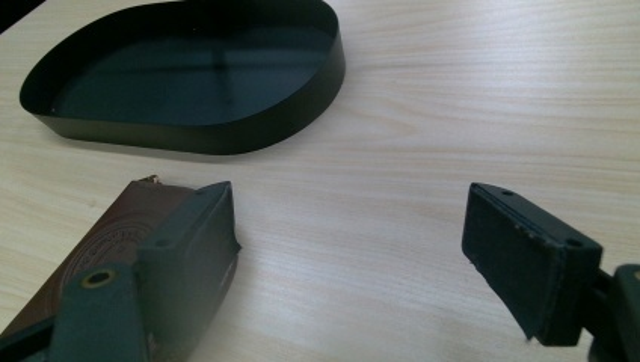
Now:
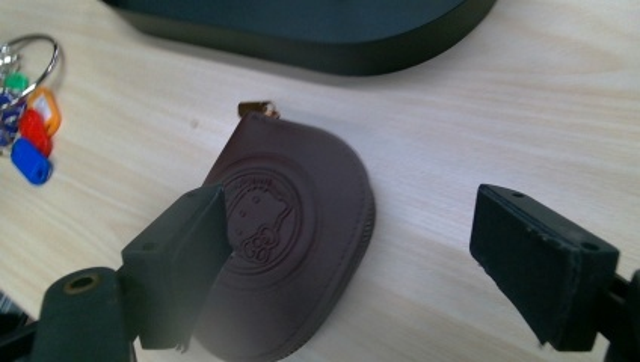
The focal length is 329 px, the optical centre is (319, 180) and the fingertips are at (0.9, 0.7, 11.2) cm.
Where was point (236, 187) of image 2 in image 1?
[106, 241]
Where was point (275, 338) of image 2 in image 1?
out of view
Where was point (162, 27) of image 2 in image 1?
[81, 130]
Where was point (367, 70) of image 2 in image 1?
[240, 147]
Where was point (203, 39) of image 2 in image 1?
[112, 136]
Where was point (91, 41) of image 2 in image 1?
[14, 146]
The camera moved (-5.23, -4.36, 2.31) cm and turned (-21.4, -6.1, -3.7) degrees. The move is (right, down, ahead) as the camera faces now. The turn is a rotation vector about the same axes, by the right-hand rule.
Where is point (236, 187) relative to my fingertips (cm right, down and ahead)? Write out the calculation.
Same point in image 1: (106, 241)
Lens distortion: small
With the camera's turn undone = (106, 241) rotated by (21.4, 6.1, 3.7) degrees = (152, 104)
Shift in x = 152 - 236 = -84 px
Pixels from centre = 152 - 319 = -167 px
Depth = (focal length * move right - pixels from centre * move ahead) / shift = (329 * (-5.23) - (-167) * 2.31) / (-84) = (-1720.67 - (-385.77)) / (-84) = -1334.9 / (-84) = 15.9 cm
Right of the camera = (x - centre x) * depth / focal length = (236 - 319) * 15.9 / 329 = -4.0 cm
Down from the camera = (y - centre y) * depth / focal length = (187 - 180) * 15.9 / 329 = 0.3 cm
From the fingertips = (right, down, depth) - fingertips = (-4.0, 0.3, 15.9) - (0.9, 0.7, 11.2) = (-4.9, -0.4, 4.7) cm
Would closing now pinch that exact spot? no
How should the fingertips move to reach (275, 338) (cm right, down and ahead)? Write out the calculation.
Same point in image 1: out of view, so can't triangulate
Depth ≈ 13.1 cm
Right of the camera = (x - centre x) * depth / focal length = (275 - 319) * 13.1 / 329 = -1.8 cm
Down from the camera = (y - centre y) * depth / focal length = (338 - 180) * 13.1 / 329 = 6.3 cm
From the fingertips = (right, down, depth) - fingertips = (-1.8, 6.3, 13.1) - (0.9, 0.7, 11.2) = (-2.7, 5.6, 1.9) cm
Would closing now pinch that exact spot? no
